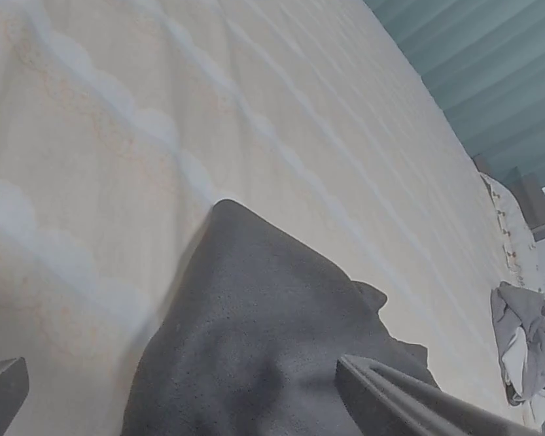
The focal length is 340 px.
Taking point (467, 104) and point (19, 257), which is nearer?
point (19, 257)

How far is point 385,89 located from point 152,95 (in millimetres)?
509

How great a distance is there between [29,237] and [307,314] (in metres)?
0.121

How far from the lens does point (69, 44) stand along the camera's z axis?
4.95 inches

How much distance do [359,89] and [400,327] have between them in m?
0.301

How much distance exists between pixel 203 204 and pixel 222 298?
5.1 cm

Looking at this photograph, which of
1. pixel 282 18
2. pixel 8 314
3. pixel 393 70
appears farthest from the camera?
pixel 393 70

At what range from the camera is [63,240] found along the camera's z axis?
0.330ft

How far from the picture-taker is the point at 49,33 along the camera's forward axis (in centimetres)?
11.8

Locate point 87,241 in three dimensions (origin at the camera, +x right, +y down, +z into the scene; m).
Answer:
(-0.065, 0.009, 0.108)

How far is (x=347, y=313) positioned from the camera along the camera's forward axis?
176 mm

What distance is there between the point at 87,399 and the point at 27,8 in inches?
6.58

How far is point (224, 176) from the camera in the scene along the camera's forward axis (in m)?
0.179

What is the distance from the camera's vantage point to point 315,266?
174 millimetres

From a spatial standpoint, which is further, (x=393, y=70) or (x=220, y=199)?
(x=393, y=70)

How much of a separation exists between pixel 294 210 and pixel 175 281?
104 mm

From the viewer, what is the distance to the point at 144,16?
0.566 ft

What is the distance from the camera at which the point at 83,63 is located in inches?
5.10

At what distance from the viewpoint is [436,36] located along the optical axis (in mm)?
1345

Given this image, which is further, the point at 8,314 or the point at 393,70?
the point at 393,70

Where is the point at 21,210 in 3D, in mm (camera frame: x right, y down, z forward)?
(-81, -2, 91)

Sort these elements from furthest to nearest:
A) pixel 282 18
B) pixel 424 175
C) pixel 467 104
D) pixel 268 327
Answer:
pixel 467 104, pixel 424 175, pixel 282 18, pixel 268 327

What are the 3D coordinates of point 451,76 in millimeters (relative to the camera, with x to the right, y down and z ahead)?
(841, -613, 1451)
